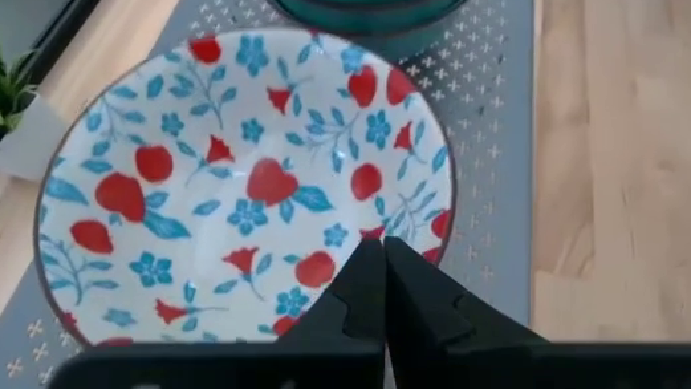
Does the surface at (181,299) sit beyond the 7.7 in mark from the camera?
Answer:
no
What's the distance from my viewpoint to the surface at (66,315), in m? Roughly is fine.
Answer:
0.11 m
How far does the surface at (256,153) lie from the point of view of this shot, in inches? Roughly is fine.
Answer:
7 in
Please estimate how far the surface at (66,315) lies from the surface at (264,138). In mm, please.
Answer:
94 mm
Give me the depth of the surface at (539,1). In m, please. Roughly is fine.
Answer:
0.48 m
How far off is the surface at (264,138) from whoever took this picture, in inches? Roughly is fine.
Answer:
7 in
